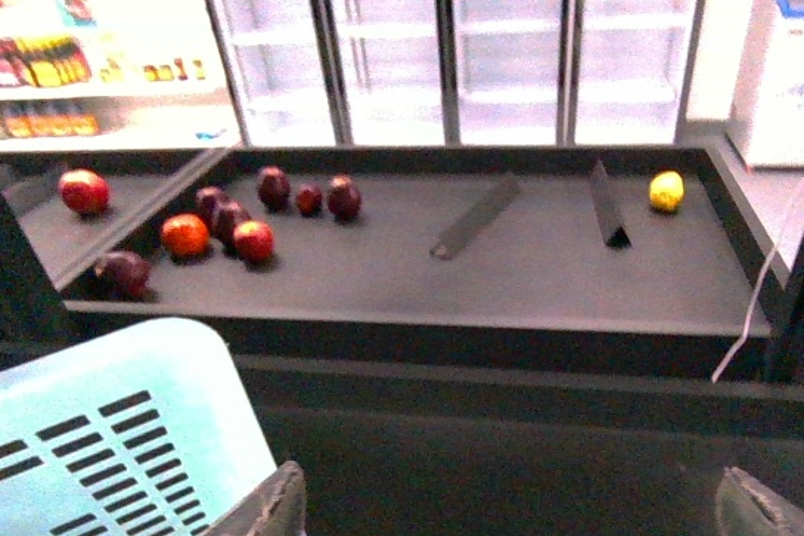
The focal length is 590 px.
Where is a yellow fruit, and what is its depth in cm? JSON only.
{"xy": [669, 191], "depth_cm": 118.0}
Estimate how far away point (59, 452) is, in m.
0.309
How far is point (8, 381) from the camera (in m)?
0.284
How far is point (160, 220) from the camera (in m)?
1.188
